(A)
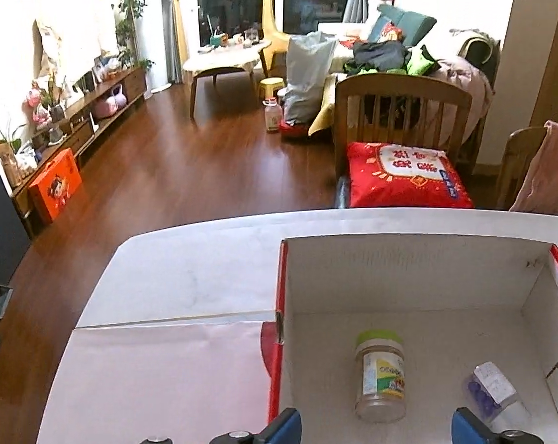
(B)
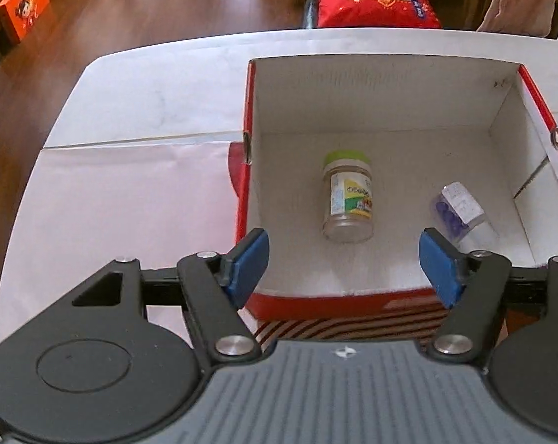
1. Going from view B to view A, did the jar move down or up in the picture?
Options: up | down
down
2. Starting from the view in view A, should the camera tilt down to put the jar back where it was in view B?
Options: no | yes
yes
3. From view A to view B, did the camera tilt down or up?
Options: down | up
down
